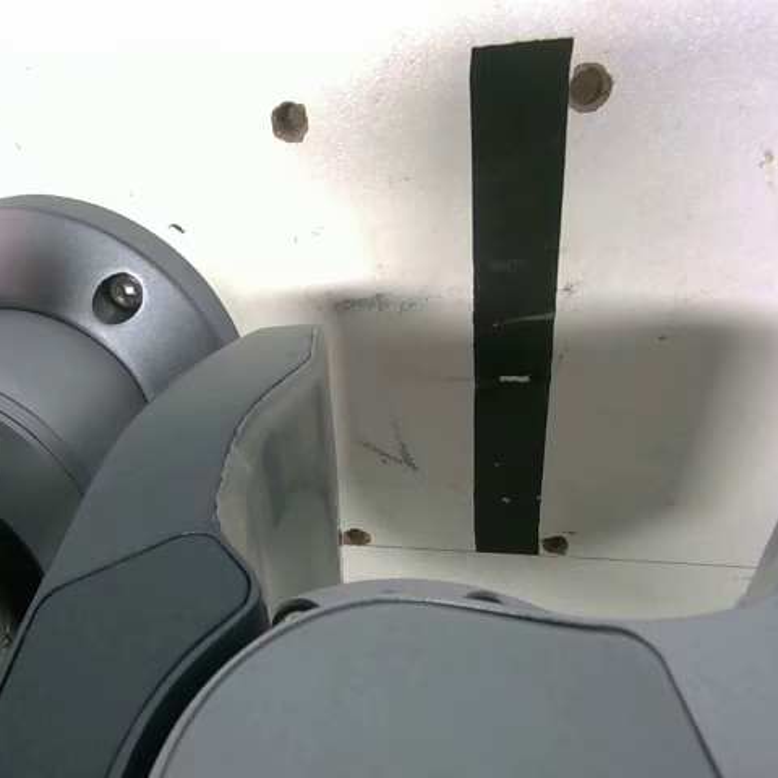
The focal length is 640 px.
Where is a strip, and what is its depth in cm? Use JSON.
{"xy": [521, 80], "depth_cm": 13.0}
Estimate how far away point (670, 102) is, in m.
0.127
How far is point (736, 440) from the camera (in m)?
0.168
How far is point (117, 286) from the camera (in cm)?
16.0
